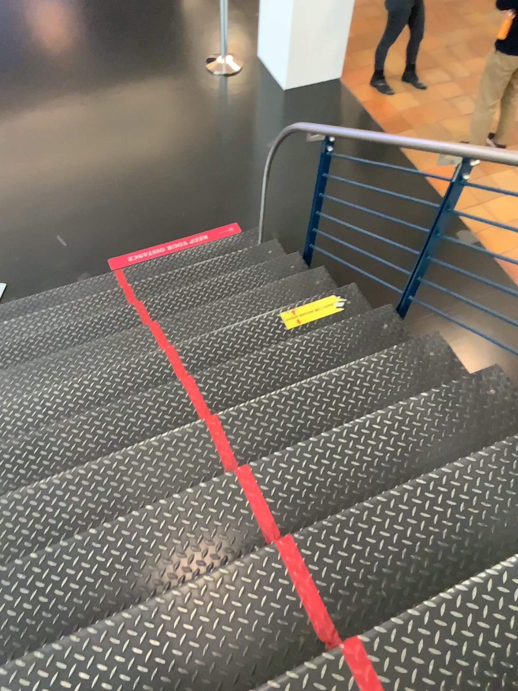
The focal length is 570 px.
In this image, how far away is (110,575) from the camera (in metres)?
1.61

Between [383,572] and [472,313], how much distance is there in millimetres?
2765

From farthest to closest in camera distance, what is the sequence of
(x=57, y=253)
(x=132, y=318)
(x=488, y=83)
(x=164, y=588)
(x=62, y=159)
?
(x=62, y=159), (x=488, y=83), (x=57, y=253), (x=132, y=318), (x=164, y=588)

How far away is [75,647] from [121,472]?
0.64 m

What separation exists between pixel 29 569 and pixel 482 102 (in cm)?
448

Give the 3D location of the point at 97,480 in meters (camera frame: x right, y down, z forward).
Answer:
(-0.56, 0.49, 1.98)

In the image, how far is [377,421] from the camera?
1985 mm

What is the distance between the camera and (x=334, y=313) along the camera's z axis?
2.81 metres

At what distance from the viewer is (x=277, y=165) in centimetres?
457

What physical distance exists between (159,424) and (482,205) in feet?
10.9

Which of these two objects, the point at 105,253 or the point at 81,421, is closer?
the point at 81,421

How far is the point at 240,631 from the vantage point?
4.64 ft

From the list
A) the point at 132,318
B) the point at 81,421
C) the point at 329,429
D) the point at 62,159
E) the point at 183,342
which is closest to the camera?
the point at 329,429

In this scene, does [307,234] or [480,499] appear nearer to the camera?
[480,499]

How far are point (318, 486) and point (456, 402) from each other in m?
0.61

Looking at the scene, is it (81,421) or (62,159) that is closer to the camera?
(81,421)

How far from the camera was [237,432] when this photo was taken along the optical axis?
208 cm

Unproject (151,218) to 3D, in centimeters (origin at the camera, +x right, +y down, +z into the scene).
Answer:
(-81, -91, 434)

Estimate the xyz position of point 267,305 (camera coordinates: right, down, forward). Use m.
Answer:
(0.05, -0.18, 3.05)

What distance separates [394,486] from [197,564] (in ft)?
2.02

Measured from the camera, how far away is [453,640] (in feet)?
4.24

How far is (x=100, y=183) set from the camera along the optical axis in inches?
178

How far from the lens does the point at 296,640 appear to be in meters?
1.41
